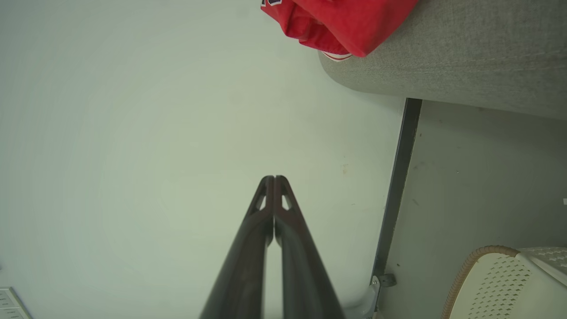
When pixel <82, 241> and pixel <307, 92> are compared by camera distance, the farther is pixel <82, 241>.
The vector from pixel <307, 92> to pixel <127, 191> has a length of 0.540 m.
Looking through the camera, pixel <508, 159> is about 0.387 m away.
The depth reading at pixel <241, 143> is 0.564 m.
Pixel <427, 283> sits 0.620 m from the camera.
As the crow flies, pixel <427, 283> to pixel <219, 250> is 0.639 m.
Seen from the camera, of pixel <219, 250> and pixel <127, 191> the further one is pixel <219, 250>.
